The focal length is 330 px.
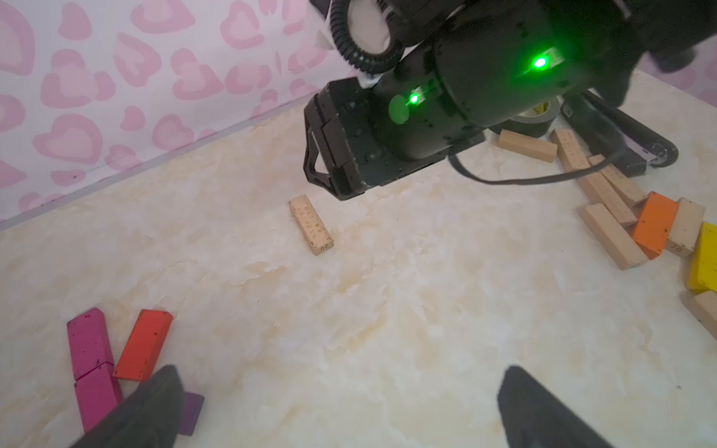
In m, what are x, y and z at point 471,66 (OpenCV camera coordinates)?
(0.045, -0.059, 0.129)

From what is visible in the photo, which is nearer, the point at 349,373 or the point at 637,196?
the point at 349,373

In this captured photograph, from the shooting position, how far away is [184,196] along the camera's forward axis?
0.429m

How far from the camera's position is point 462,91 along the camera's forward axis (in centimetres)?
13.6

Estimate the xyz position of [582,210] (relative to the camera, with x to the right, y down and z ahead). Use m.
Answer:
(0.272, -0.018, 0.416)

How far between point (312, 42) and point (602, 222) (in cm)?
46.6

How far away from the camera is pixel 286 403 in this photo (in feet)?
1.016

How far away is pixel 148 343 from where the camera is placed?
32.0cm

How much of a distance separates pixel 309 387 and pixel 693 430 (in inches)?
13.05

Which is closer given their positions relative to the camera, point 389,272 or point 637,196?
point 389,272

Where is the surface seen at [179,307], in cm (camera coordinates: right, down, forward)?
(-19.5, 8.3, 35.3)

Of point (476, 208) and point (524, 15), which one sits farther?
point (476, 208)

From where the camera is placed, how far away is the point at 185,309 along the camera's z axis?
0.351 metres

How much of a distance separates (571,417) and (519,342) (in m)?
0.297

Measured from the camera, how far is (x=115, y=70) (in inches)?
15.14

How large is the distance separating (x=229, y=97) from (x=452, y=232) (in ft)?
1.253

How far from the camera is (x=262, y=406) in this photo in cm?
30.8

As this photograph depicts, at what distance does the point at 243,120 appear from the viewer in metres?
0.533

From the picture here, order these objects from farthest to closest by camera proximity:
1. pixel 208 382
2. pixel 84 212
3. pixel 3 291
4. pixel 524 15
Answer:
pixel 84 212
pixel 3 291
pixel 208 382
pixel 524 15

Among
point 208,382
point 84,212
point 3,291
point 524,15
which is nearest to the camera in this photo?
point 524,15

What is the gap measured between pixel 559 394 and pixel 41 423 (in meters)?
0.469

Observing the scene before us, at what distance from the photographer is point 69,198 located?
430 millimetres

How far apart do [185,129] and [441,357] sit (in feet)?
1.517
